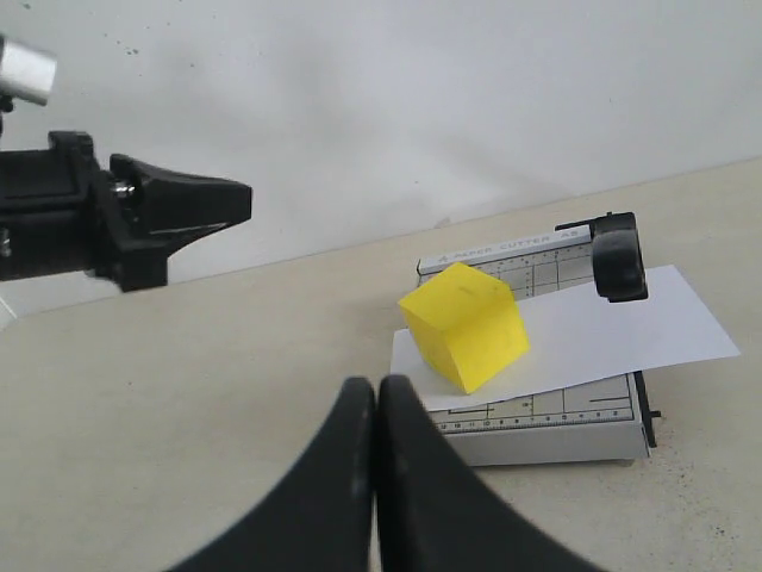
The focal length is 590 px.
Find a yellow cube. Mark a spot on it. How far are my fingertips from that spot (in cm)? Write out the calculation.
Where the fingertips would meet: at (376, 417), depth ≈ 12.0 cm
Yellow cube: at (464, 324), depth ≈ 39.2 cm
Ahead = object depth - fingertip depth = 39.2 - 12.0 = 27.2 cm
Right of the fingertips ≈ 5.8 cm
Down from the fingertips ≈ 1.1 cm
Straight-line distance = sqrt(ahead^2 + right^2 + down^2) = sqrt(27.2^2 + 5.8^2 + 1.1^2) = 27.8 cm
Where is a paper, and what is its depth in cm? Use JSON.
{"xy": [607, 327], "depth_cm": 41.7}
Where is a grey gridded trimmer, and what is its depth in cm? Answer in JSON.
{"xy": [535, 430], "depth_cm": 36.9}
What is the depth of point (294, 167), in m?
0.736
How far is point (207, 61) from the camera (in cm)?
68.0
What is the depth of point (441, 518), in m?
0.069
